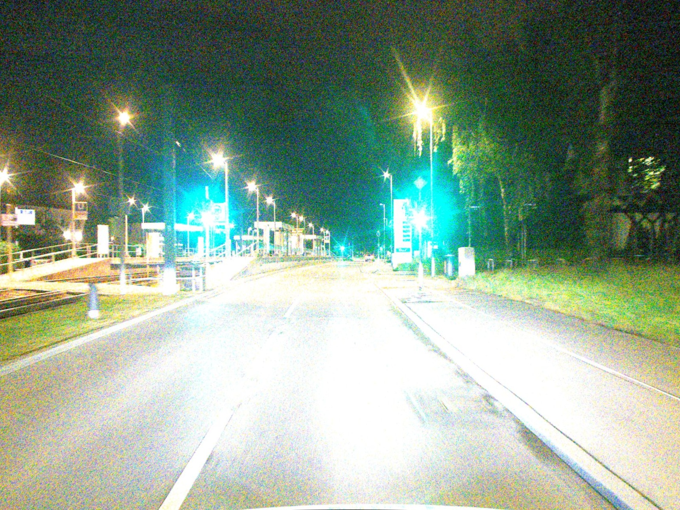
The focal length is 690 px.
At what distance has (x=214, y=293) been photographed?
71.7ft

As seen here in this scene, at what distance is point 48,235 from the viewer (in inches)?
2570

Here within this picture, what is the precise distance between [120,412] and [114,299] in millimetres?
12308

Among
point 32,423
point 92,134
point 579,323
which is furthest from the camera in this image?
point 92,134

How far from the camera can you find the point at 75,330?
446 inches

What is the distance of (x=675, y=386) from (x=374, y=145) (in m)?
43.4

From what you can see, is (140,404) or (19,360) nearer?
(140,404)

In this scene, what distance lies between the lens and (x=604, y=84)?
16.1 meters

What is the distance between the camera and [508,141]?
3602cm

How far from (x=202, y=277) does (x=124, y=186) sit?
3.64 meters

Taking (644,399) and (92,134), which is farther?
(92,134)

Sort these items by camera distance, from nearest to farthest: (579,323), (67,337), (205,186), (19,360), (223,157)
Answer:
(19,360) → (67,337) → (579,323) → (205,186) → (223,157)

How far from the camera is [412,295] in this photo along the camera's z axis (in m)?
20.3

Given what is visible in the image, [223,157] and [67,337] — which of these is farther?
[223,157]

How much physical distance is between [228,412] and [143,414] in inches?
29.9

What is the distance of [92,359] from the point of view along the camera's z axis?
29.2 feet

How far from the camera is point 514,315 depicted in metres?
14.1

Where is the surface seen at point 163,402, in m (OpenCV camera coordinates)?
(-1.69, 1.35, 6.58)

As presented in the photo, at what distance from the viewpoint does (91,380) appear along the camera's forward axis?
7.46 metres

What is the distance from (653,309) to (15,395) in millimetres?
9472

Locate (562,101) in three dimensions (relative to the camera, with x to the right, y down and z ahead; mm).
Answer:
(10648, -6997, 32631)

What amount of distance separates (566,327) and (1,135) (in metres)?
16.3

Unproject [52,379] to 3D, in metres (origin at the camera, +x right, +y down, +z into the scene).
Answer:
(-3.18, 1.31, 7.64)
